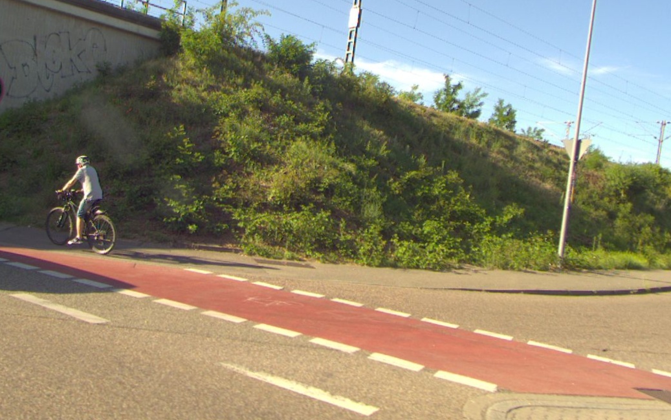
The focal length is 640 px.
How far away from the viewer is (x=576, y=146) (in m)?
19.1

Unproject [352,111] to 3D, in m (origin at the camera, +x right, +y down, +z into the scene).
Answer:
(0.62, -3.70, 25.11)

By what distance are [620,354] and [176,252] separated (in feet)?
25.2

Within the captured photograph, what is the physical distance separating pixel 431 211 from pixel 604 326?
9.74 meters

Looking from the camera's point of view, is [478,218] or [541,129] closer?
[478,218]

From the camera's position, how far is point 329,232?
1496 cm

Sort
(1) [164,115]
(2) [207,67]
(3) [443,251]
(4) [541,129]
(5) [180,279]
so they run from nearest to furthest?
(5) [180,279]
(3) [443,251]
(1) [164,115]
(2) [207,67]
(4) [541,129]

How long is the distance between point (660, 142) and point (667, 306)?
72.2 metres

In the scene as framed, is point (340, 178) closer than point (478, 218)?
Yes

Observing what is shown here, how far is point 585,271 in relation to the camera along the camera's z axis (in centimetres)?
1951

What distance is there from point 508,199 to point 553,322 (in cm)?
1779

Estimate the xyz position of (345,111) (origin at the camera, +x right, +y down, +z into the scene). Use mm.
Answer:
(307, -3606, 24672)

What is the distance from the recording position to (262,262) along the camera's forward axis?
12.6 m

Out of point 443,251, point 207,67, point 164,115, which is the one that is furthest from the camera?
point 207,67

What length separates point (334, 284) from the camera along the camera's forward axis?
11124 mm

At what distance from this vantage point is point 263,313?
7.80 m

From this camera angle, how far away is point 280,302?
8813mm

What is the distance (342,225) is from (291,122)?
5664mm

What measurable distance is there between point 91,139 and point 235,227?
467 centimetres

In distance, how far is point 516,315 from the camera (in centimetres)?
1072

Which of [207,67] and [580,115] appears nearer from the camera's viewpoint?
[580,115]

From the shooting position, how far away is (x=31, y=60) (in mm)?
19822

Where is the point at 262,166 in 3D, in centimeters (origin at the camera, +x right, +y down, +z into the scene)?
(-199, -113, 1707)
